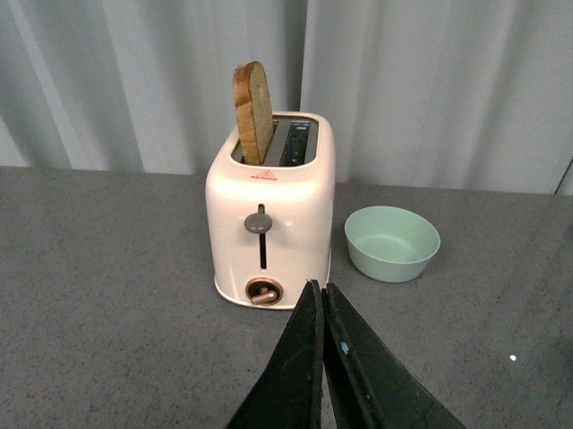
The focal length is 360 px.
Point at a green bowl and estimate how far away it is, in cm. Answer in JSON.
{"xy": [392, 243], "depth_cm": 51.2}
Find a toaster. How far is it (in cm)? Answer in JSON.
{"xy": [269, 210], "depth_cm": 31.5}
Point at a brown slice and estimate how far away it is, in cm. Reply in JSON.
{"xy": [249, 78], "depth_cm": 34.7}
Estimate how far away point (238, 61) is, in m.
0.54
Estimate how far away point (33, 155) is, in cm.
71.1
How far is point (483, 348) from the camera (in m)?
0.37
